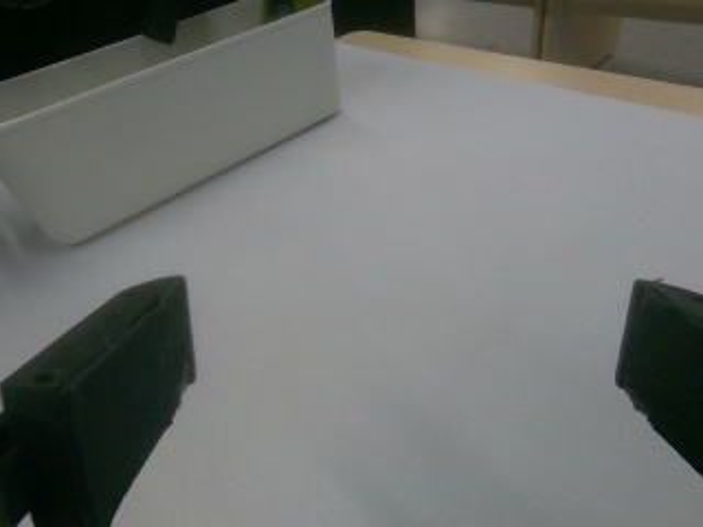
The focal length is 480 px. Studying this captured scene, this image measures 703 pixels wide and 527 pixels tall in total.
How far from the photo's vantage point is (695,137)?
0.328 meters

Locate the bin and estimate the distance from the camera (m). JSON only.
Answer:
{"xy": [148, 121], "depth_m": 0.328}

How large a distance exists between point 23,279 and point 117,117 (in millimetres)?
127

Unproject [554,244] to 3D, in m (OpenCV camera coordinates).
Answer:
(0.116, -0.011, 0.271)

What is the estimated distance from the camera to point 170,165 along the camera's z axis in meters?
0.353

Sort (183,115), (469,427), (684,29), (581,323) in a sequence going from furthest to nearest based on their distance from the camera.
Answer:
(684,29), (183,115), (581,323), (469,427)

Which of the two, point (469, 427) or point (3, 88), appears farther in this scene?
point (3, 88)

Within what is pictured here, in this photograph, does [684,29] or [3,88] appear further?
[684,29]

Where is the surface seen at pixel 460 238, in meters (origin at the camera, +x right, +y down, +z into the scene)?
(0.066, -0.015, 0.288)

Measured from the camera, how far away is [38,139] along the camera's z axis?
29.4cm

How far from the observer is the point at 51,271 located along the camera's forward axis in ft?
1.073

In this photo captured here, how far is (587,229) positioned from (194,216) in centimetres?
26.3

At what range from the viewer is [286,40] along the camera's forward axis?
363mm

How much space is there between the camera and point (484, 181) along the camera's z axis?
328 mm

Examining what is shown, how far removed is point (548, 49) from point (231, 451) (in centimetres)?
187.4

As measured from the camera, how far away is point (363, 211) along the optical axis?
322 millimetres

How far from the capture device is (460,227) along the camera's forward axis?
29.5 cm

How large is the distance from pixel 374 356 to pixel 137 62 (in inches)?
13.47
